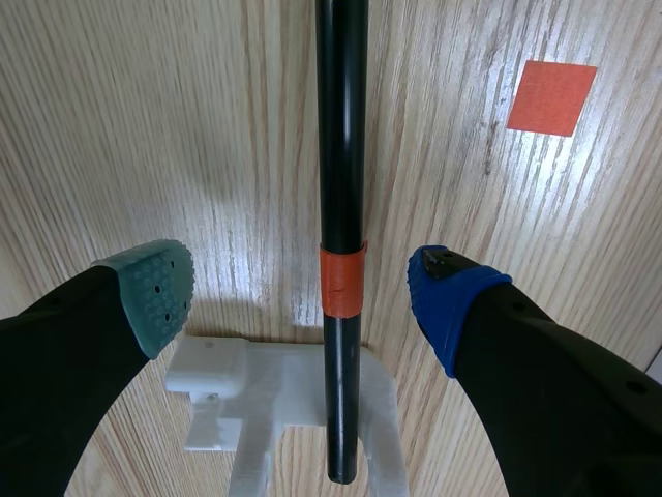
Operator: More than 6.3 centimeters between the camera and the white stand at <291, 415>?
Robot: Yes
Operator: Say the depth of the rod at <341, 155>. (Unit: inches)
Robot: 3.8 inches
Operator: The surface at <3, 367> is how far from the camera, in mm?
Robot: 70 millimeters
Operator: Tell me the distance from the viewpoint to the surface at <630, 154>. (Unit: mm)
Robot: 122 millimeters
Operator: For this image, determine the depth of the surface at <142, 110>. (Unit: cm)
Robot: 11.4 centimeters
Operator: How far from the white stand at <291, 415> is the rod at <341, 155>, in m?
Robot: 0.102 meters
